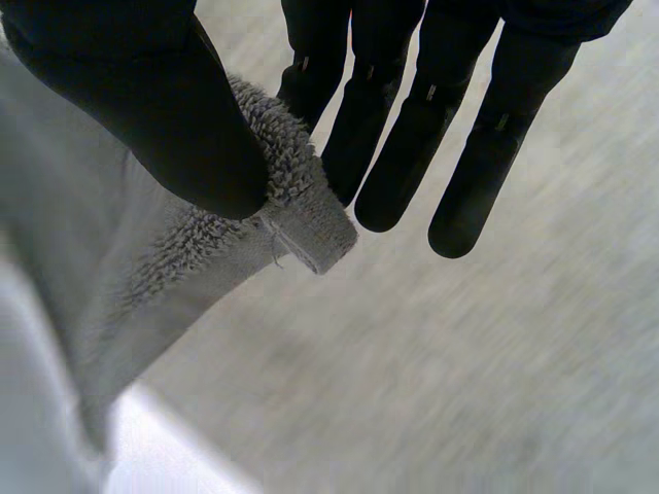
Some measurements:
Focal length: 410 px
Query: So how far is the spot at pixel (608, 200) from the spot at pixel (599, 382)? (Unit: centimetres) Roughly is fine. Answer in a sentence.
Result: The vector from the spot at pixel (608, 200) to the spot at pixel (599, 382) has a length of 22 cm.
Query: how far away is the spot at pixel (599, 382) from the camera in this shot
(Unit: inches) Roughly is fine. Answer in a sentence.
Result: The spot at pixel (599, 382) lies at roughly 19 in from the camera.
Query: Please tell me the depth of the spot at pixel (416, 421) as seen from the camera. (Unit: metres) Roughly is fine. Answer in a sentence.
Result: Along the camera's viewing axis, the spot at pixel (416, 421) is 0.49 m out.
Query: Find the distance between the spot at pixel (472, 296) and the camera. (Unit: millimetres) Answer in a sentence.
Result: The spot at pixel (472, 296) appears at a camera distance of 493 mm.
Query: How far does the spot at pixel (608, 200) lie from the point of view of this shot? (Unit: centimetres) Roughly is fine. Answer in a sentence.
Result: The spot at pixel (608, 200) appears at a camera distance of 49 cm.
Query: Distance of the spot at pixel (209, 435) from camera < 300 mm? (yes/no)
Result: no
